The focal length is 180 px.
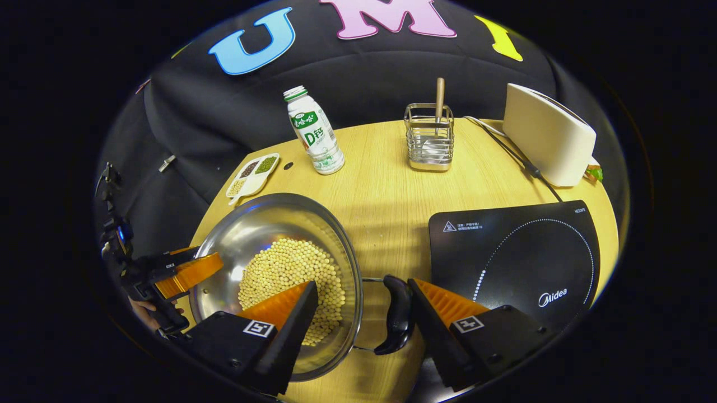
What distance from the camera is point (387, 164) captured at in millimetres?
330

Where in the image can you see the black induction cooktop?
(515, 252)

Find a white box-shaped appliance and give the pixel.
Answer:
(546,137)

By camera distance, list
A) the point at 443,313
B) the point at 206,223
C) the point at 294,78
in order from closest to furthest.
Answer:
1. the point at 443,313
2. the point at 206,223
3. the point at 294,78

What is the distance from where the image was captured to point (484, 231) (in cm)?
15.2

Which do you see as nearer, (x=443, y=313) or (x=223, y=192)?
(x=443, y=313)

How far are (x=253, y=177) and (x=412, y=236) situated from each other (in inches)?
15.83

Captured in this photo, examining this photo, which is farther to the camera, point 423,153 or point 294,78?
point 294,78

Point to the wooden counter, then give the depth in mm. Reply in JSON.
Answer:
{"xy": [386, 184], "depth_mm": 296}

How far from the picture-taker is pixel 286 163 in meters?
0.431

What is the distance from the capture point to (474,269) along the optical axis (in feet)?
0.435

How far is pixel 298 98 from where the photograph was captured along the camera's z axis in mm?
229

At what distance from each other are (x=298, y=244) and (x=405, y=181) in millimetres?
201

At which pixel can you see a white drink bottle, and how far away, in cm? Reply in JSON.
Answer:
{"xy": [315, 131], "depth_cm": 27.2}

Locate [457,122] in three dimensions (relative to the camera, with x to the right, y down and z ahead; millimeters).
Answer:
(263, -258, 384)

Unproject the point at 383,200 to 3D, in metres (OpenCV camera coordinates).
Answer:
(0.036, -0.012, 0.276)

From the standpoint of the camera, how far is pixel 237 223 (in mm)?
235

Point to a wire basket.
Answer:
[429, 137]

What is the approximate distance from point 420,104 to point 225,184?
0.615 meters

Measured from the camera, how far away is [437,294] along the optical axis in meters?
0.106

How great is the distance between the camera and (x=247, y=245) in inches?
9.49

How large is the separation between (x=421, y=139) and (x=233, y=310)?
1.373ft
